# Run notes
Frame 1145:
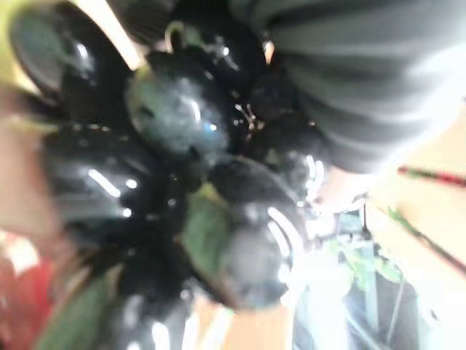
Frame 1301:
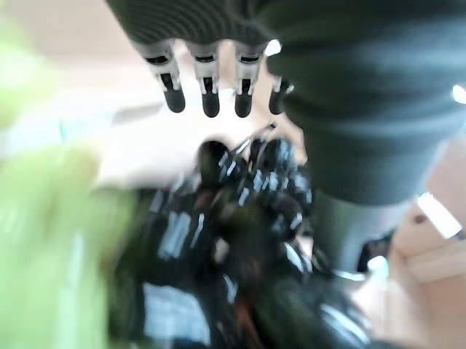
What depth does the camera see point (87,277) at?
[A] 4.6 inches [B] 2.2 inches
A
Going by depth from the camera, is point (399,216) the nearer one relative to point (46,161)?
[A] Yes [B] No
A
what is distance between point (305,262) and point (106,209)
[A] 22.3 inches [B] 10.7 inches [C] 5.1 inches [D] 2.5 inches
C
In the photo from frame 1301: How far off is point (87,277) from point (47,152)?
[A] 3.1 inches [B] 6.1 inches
A
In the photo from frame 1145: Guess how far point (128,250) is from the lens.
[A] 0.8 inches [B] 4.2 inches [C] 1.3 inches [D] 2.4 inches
D
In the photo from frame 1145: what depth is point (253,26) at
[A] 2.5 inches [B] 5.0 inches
A
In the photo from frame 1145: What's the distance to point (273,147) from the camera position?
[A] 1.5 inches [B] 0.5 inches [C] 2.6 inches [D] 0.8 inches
C
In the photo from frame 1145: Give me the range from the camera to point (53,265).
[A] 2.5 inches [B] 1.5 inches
A
